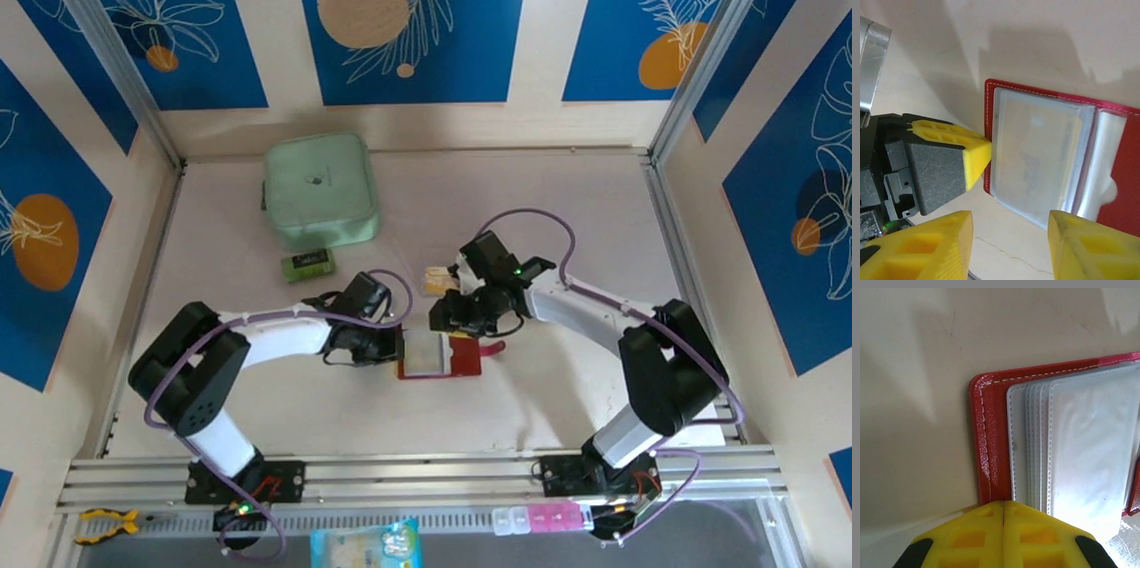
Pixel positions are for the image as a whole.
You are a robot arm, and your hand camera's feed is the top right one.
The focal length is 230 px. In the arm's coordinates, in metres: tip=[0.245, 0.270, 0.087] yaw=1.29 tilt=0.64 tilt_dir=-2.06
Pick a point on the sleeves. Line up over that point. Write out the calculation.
Sleeves: at (1038, 151)
Spot straight below the gripper: (1072, 165)
Error right in the picture ~ -0.024 m
Error up in the picture ~ 0.004 m
Picture right, in the arm's axes = (cos(yaw), sin(yaw)) = (cos(1.29), sin(1.29)) = (0.277, 0.961)
Picture up, in the arm's axes = (-sin(yaw), cos(yaw)) = (-0.961, 0.277)
Move = error right * picture right + error up * picture up = -0.024 * (0.277, 0.961) + 0.004 * (-0.961, 0.277) = (-0.010, -0.022) m
New position = tip + move = (0.245, 0.270) + (-0.010, -0.022) = (0.235, 0.248) m
Distance to move = sqrt((-0.010)**2 + (-0.022)**2) = 0.024 m
Lined up already (within 0.02 m)? 0.024 >= 0.02, so no
